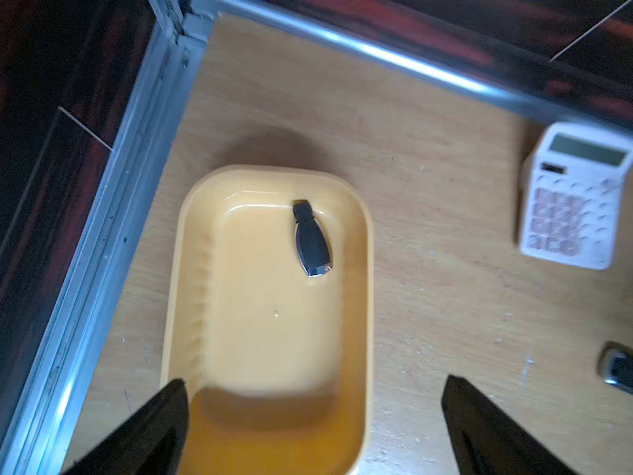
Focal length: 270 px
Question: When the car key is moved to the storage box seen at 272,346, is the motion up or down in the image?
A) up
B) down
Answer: B

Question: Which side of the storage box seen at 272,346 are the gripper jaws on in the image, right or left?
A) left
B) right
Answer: B

